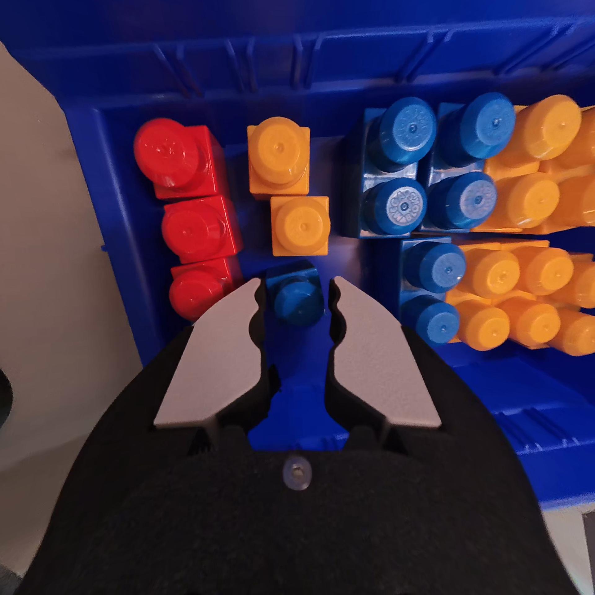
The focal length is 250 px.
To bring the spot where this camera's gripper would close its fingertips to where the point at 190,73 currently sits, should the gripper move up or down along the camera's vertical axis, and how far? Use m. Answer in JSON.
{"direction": "up", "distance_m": 0.074}

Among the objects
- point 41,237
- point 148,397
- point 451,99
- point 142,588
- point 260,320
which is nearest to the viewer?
point 142,588

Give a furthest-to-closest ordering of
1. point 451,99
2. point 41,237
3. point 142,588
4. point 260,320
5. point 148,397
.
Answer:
point 41,237, point 451,99, point 260,320, point 148,397, point 142,588

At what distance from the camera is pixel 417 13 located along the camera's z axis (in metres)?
0.079

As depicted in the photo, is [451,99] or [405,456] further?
[451,99]

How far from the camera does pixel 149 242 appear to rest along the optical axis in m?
0.132

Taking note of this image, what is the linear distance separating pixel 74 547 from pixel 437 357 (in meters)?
0.095

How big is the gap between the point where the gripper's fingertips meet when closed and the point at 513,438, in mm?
161

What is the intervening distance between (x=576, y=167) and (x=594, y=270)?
0.057 meters

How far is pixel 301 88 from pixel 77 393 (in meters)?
0.257

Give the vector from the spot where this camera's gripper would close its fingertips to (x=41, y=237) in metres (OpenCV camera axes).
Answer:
(-0.169, -0.031, 0.020)

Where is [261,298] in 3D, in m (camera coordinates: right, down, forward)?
(-0.018, 0.000, 0.122)

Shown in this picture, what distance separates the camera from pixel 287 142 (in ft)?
0.352

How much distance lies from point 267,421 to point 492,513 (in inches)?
5.98

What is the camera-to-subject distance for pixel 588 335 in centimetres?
14.6

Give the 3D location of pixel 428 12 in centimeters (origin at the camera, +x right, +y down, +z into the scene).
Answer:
(4.2, -9.1, 7.9)

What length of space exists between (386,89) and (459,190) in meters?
0.058

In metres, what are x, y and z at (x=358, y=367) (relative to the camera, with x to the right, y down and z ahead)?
(0.019, 0.022, 0.077)

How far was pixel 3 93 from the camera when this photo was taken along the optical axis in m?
0.142

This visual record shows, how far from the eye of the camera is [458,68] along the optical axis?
4.25 inches

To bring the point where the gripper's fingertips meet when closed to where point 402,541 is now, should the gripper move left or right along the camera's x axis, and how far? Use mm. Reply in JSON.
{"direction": "right", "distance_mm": 17}

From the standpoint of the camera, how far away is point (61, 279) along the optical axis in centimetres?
17.2

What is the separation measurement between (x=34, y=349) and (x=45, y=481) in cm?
12.8

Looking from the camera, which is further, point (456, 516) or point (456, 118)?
point (456, 118)

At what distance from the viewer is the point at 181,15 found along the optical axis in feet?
0.238

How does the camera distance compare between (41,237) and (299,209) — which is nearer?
(299,209)

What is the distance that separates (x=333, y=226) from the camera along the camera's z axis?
0.175 m
